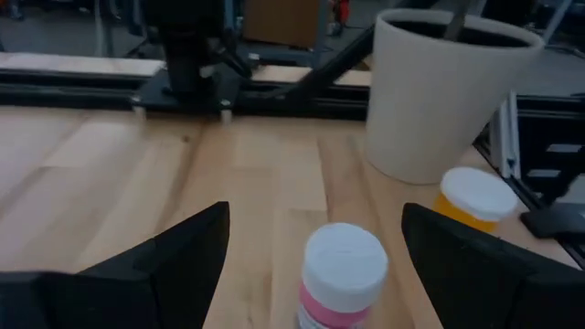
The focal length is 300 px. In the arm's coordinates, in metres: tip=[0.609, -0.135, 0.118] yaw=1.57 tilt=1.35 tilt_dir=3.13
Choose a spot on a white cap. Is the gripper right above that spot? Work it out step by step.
White cap: pixel (345, 259)
Where the gripper would land: (311, 281)
Error right in the image: about 0.015 m
Error up in the image: about 0.010 m
Image right, in the arm's axes = (cos(yaw), sin(yaw)) = (cos(1.57), sin(1.57)) = (0.001, 1.000)
Image up, in the arm's axes = (-sin(yaw), cos(yaw)) = (-1.000, 0.001)
Move = error right * image right + error up * image up = 0.015 * (0.001, 1.000) + 0.010 * (-1.000, 0.001) = (-0.010, 0.015) m
New position = tip + move = (0.609, -0.135) + (-0.010, 0.015) = (0.599, -0.120) m
Length of the move = sqrt((-0.010)^2 + 0.015^2) = 0.018 m
Lined up (within 0.02 m)? 0.018 < 0.02, so yes
